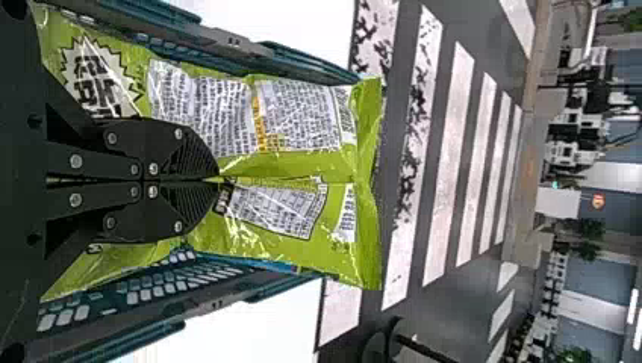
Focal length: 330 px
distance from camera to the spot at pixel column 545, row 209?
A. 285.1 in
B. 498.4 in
A. 285.1 in
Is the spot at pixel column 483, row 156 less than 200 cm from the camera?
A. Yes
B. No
B. No
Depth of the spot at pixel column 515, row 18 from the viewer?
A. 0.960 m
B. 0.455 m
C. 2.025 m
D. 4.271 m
D. 4.271 m
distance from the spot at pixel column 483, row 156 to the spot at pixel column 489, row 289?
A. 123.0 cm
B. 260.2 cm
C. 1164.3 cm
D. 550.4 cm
B. 260.2 cm
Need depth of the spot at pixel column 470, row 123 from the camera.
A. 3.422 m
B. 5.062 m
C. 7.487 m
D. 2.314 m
A. 3.422 m
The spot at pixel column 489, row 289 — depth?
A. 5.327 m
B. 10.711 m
A. 5.327 m
